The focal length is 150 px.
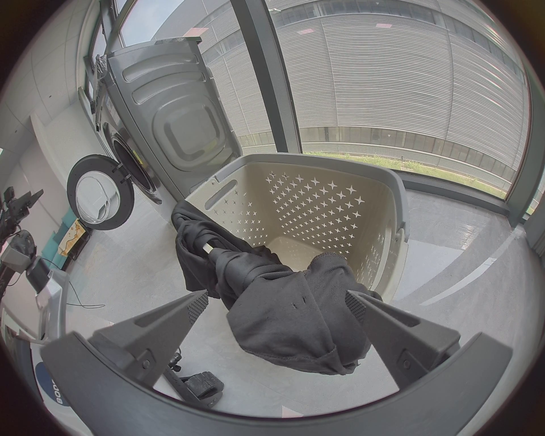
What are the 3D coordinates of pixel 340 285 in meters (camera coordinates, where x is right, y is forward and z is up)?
(0.055, 0.109, -0.056)

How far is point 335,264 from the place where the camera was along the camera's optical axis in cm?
12.4

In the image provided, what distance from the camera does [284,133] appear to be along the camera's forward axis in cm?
65.5

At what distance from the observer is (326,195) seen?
12.65 inches

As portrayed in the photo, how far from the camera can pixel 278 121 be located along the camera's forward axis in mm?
619

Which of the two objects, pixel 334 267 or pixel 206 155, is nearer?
pixel 334 267

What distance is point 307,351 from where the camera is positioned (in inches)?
3.16

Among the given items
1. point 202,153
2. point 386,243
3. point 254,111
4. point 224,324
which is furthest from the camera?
point 254,111

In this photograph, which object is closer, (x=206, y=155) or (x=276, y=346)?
(x=276, y=346)

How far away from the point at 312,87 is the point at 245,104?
0.41 meters

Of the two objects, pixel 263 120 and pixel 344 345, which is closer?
pixel 344 345

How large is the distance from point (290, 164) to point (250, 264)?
0.24 metres

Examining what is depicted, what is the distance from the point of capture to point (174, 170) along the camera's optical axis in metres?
0.43

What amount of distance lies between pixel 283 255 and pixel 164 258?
682 millimetres

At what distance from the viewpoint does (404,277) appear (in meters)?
0.36

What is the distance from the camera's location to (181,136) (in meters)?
0.42

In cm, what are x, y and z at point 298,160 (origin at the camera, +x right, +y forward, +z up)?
(5.3, 30.9, 12.5)

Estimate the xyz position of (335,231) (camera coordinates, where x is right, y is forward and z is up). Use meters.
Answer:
(0.168, 0.383, -0.038)

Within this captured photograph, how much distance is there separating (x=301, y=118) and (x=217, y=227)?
0.74m

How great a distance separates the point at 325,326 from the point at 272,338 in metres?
0.04

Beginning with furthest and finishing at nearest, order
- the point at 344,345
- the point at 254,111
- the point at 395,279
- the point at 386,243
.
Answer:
the point at 254,111
the point at 386,243
the point at 395,279
the point at 344,345

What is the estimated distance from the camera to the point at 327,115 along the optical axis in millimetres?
622

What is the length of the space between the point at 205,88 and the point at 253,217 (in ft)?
1.79
